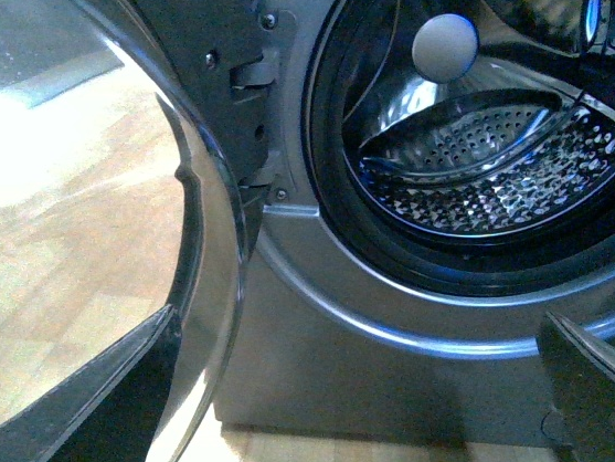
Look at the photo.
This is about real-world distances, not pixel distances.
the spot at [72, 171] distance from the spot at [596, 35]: 803 mm
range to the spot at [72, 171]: 220 mm
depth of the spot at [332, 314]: 488 mm
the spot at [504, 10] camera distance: 700 mm
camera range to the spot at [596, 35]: 699 mm
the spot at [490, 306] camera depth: 474 mm
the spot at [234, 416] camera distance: 623 mm
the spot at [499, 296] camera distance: 475 mm
